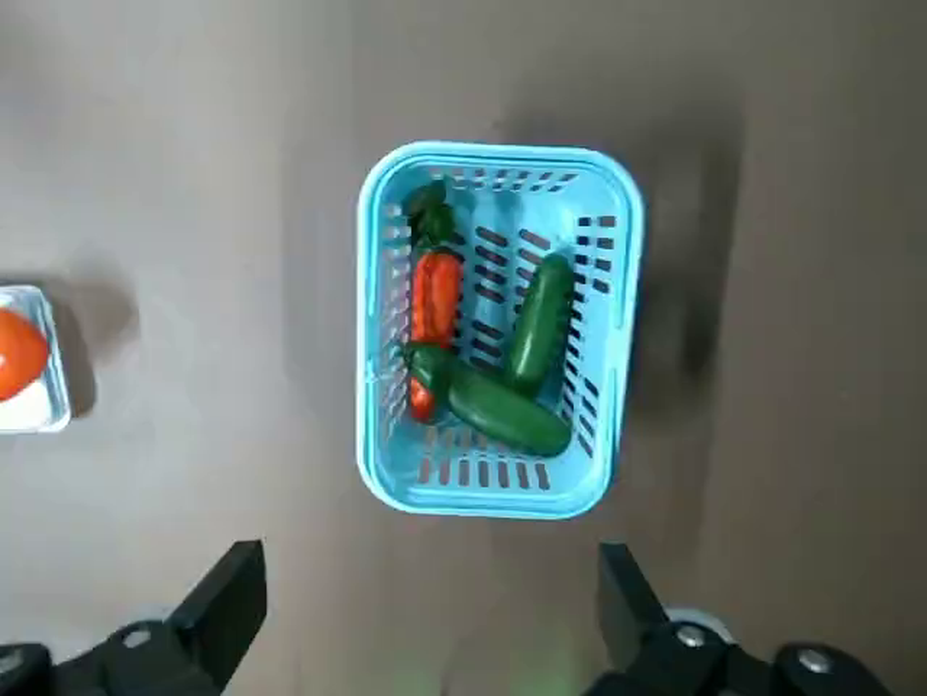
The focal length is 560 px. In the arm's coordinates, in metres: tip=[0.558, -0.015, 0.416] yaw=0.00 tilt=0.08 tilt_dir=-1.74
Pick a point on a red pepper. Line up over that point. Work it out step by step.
Red pepper: pixel (436, 282)
Spot straight below the gripper: (463, 323)
Offset right in the picture ≈ -0.023 m
Offset up in the picture ≈ 0.045 m
Picture right, in the arm's axes = (cos(yaw), sin(yaw)) = (cos(0.00), sin(0.00)) = (1.000, 0.000)
Picture up, in the arm's axes = (-sin(yaw), cos(yaw)) = (0.000, 1.000)
Move = offset right × picture right + offset up × picture up = -0.023 × (1.000, 0.000) + 0.045 × (0.000, 1.000) = (-0.023, 0.045) m
Target = tip + move = (0.558, -0.015) + (-0.023, 0.045) = (0.535, 0.030) m
Length of the move = √((-0.023)² + 0.045²) = 0.051 m
Lined up already (within 0.02 m)? 0.051 ≥ 0.02, so no
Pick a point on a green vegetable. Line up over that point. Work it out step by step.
Green vegetable: pixel (507, 416)
Spot straight below the gripper: (463, 323)
Offset right in the picture ≈ 0.040 m
Offset up in the picture ≈ -0.072 m
Picture right, in the arm's axes = (cos(yaw), sin(yaw)) = (cos(0.00), sin(0.00)) = (1.000, 0.000)
Picture up, in the arm's axes = (-sin(yaw), cos(yaw)) = (0.000, 1.000)
Move = offset right × picture right + offset up × picture up = 0.040 × (1.000, 0.000) + (-0.072) × (0.000, 1.000) = (0.040, -0.072) m
Target = tip + move = (0.558, -0.015) + (0.040, -0.072) = (0.598, -0.087) m
Length of the move = √(0.040² + (-0.072)²) = 0.082 m
Lined up already (within 0.02 m)? 0.082 ≥ 0.02, so no
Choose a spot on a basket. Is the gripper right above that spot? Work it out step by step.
Basket: pixel (526, 203)
Spot straight below the gripper: (463, 323)
Offset right in the picture ≈ 0.061 m
Offset up in the picture ≈ 0.115 m
Picture right, in the arm's axes = (cos(yaw), sin(yaw)) = (cos(0.00), sin(0.00)) = (1.000, 0.000)
Picture up, in the arm's axes = (-sin(yaw), cos(yaw)) = (0.000, 1.000)
Move = offset right × picture right + offset up × picture up = 0.061 × (1.000, 0.000) + 0.115 × (0.000, 1.000) = (0.061, 0.115) m
Target = tip + move = (0.558, -0.015) + (0.061, 0.115) = (0.619, 0.100) m
Length of the move = √(0.061² + 0.115²) = 0.130 m
Lined up (within 0.02 m)? 0.130 ≥ 0.02, so no
